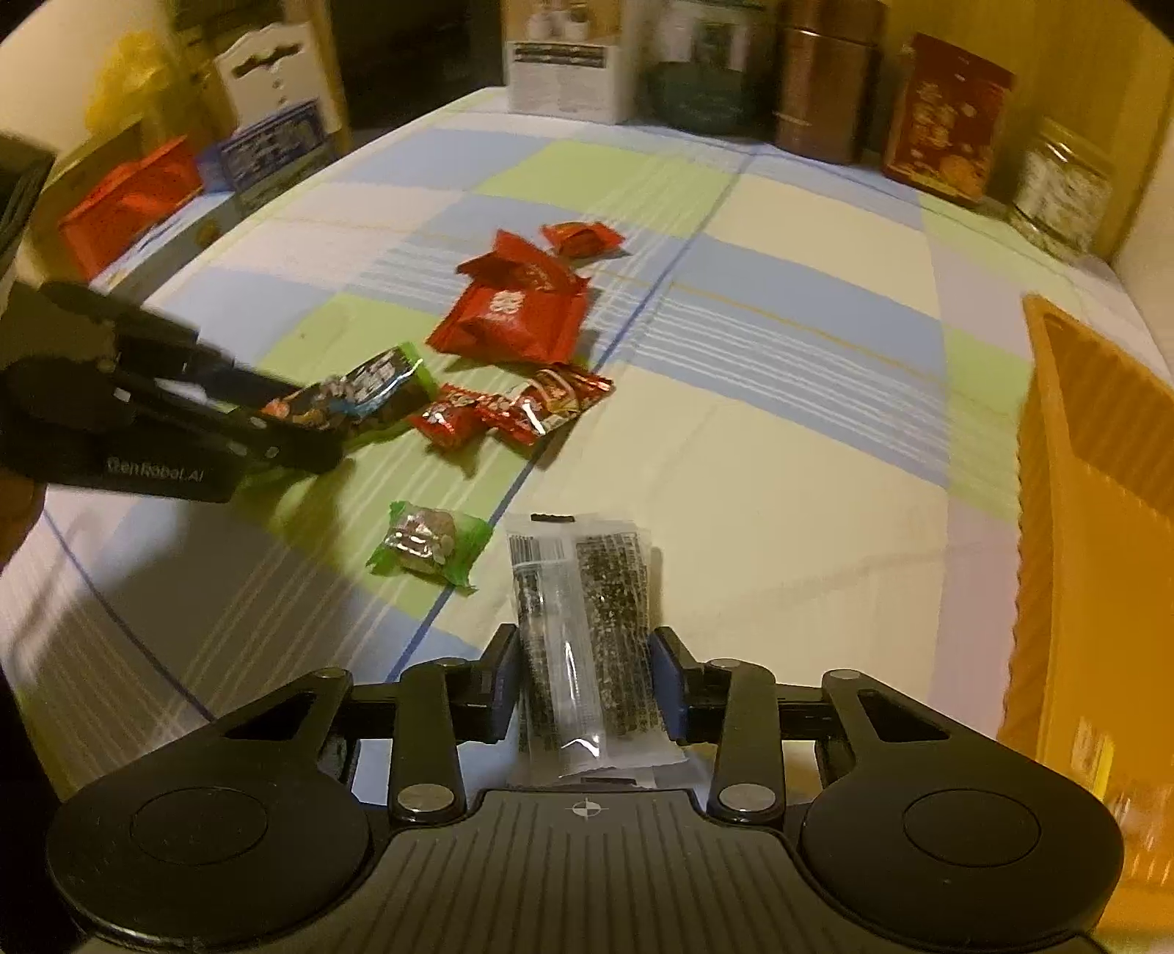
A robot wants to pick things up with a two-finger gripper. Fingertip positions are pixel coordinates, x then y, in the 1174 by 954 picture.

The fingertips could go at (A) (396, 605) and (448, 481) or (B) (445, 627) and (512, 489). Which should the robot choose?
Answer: A

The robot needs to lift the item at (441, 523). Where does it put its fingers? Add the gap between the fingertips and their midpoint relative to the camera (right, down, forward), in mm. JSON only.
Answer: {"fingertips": [[404, 595], [448, 490]], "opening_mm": 46, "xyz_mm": [-57, 12, 194]}

